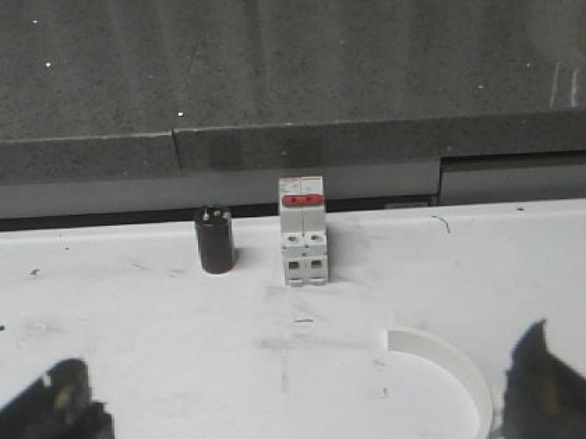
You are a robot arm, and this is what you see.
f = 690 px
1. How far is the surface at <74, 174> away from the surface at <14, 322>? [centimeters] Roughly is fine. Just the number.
13
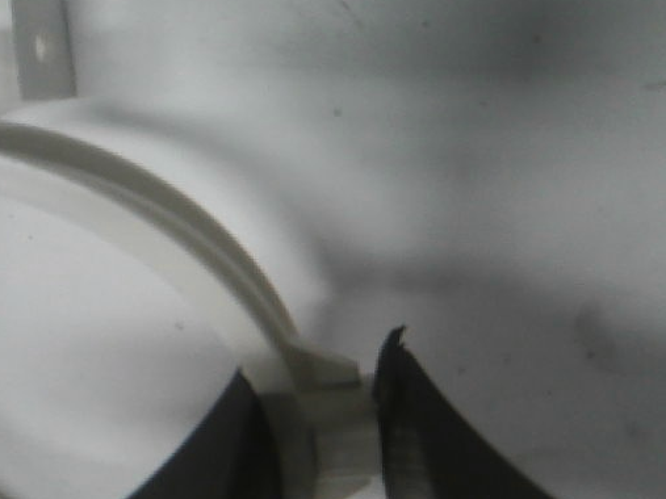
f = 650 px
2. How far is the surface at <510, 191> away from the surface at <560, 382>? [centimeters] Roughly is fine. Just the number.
4
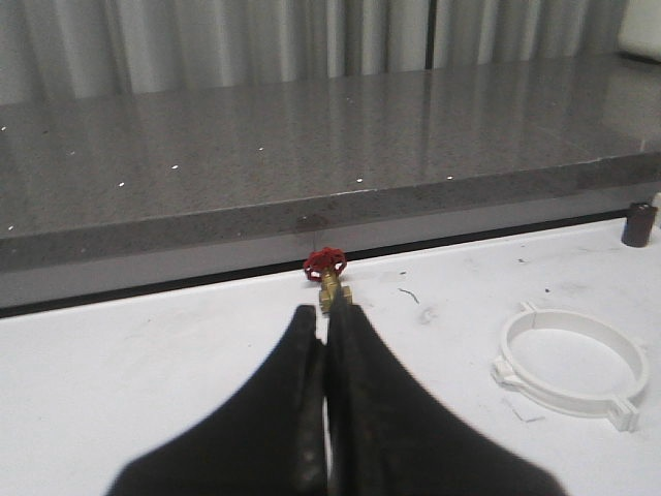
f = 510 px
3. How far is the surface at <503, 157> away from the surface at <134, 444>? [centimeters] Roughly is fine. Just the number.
54
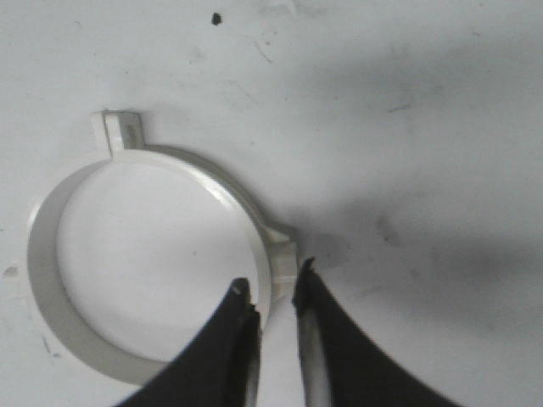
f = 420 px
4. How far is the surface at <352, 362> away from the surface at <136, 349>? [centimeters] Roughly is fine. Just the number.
17
